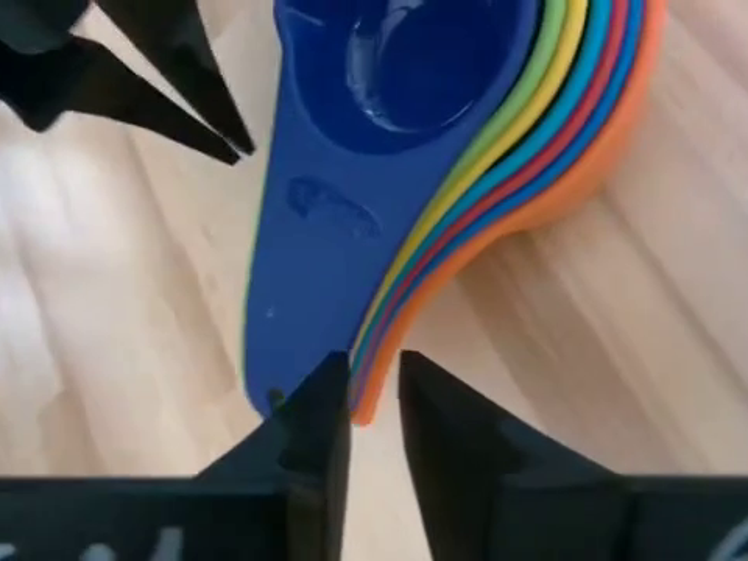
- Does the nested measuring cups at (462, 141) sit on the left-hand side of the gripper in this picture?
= No.
